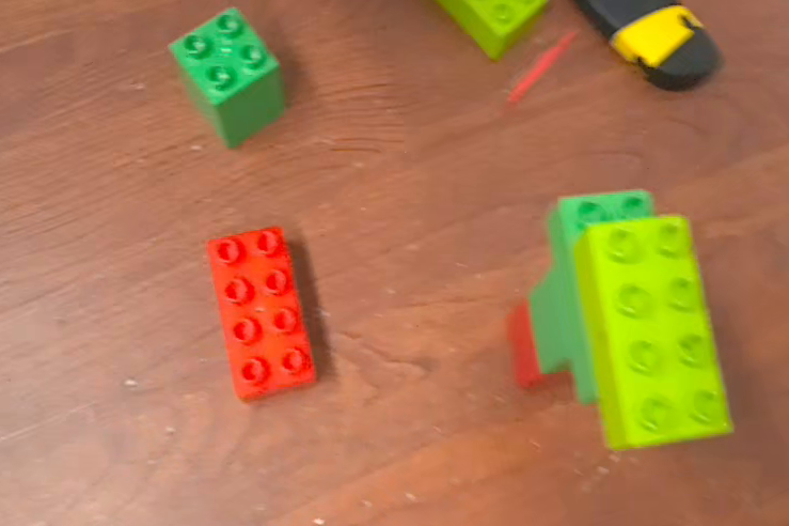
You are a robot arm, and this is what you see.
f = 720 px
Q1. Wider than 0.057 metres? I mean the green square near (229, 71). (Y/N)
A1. N.

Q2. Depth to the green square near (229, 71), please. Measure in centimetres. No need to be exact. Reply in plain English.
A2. The estimated depth of the green square near (229, 71) from the camera is 29 centimetres.

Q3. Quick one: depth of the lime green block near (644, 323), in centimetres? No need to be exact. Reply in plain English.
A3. The camera sees the lime green block near (644, 323) at a depth of 21 centimetres.

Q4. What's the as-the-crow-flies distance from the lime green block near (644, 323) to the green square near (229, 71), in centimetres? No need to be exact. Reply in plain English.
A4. The lime green block near (644, 323) and the green square near (229, 71) are 19 centimetres apart.

